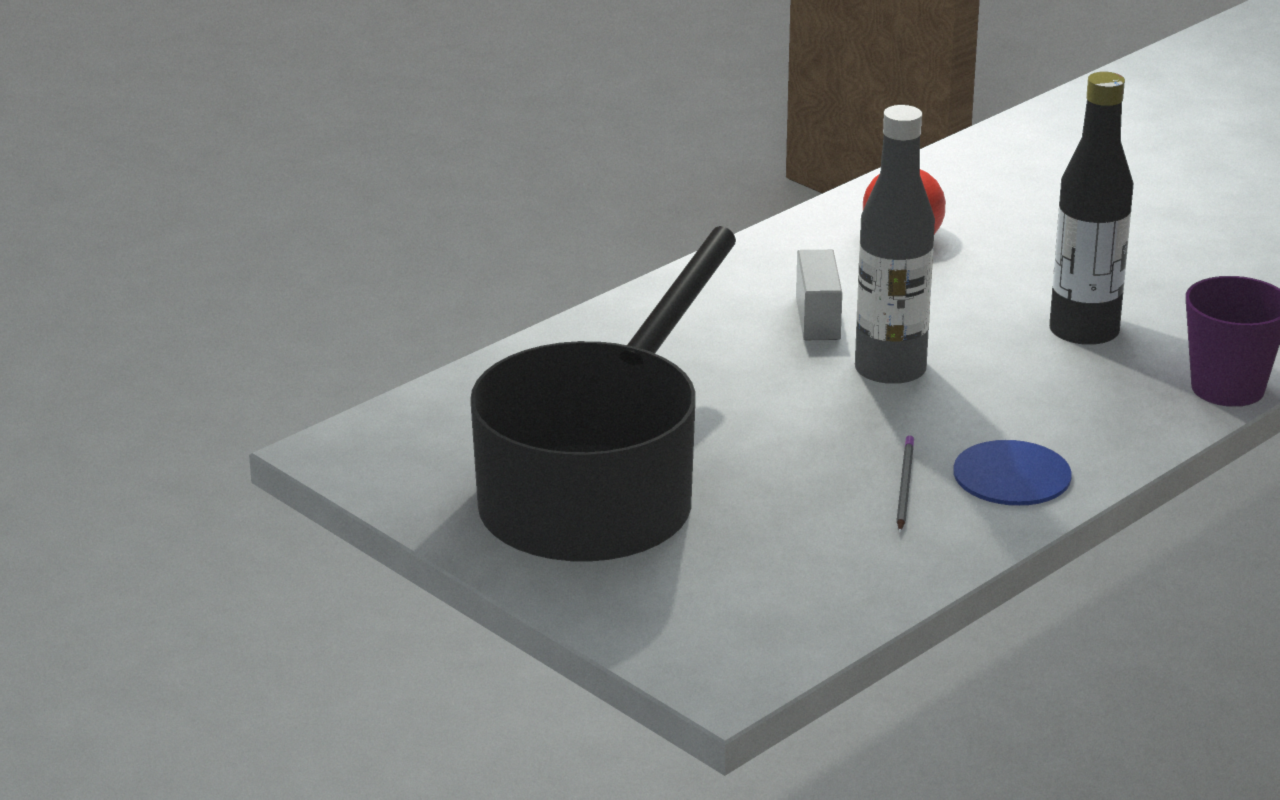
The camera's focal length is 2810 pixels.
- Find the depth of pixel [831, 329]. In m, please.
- approx. 2.38 m
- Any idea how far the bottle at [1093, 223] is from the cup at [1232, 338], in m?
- approx. 0.16 m
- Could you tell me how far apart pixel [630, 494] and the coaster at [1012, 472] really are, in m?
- approx. 0.32 m
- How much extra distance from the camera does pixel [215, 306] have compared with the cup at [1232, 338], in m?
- approx. 1.62 m
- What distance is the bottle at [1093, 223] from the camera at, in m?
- approx. 2.32 m
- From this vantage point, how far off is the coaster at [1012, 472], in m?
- approx. 2.19 m
